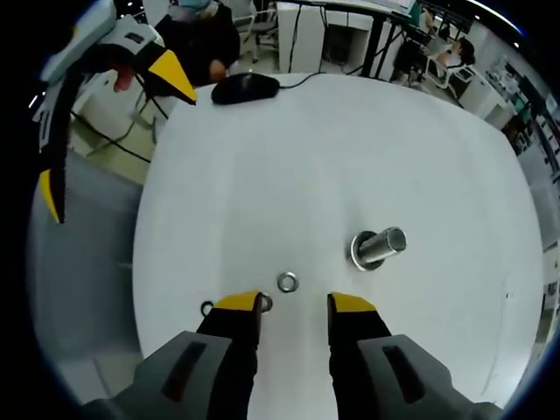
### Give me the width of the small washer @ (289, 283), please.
1.9 cm

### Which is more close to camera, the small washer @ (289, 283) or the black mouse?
the small washer

